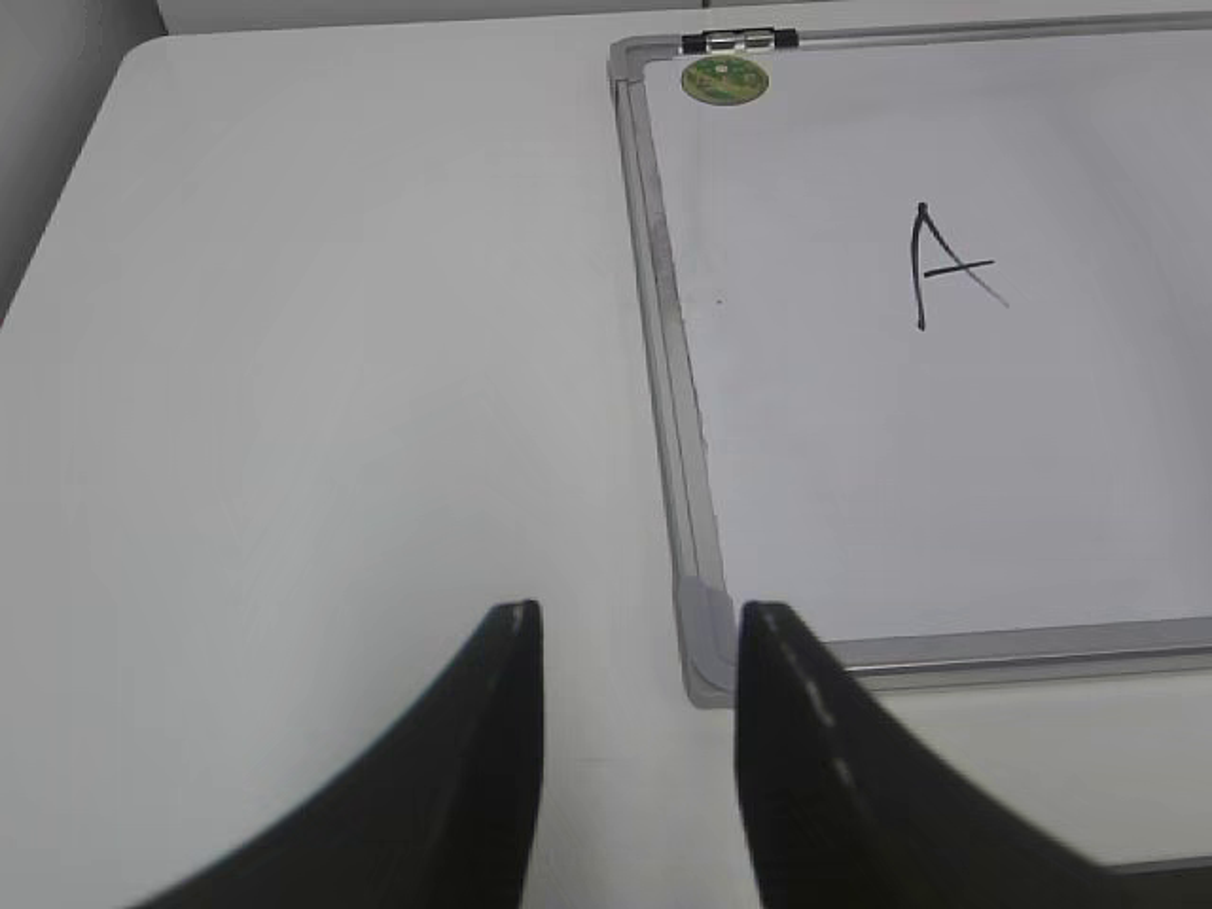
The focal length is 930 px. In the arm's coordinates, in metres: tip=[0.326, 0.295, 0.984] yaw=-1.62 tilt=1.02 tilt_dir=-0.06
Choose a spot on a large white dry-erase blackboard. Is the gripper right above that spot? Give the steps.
Large white dry-erase blackboard: at (853, 493)
Going straight down, the gripper lands: below the picture
Gap right in the picture ≈ 0.106 m
Gap up in the picture ≈ 0.175 m
Picture right, in the arm's axes = (cos(yaw), sin(yaw)) = (cos(-1.62), sin(-1.62)) = (-0.049, -0.999)
Picture up, in the arm's axes = (-sin(yaw), cos(yaw)) = (0.999, -0.049)
Move = gap right * picture right + gap up * picture up = 0.106 * (-0.049, -0.999) + 0.175 * (0.999, -0.049) = (0.170, -0.114) m
New position = tip + move = (0.326, 0.295) + (0.170, -0.114) = (0.496, 0.181) m
Length of the move = sqrt(0.170^2 + (-0.114)^2) = 0.205 m
Lined up (within 0.02 m)? 0.205 >= 0.02, so no
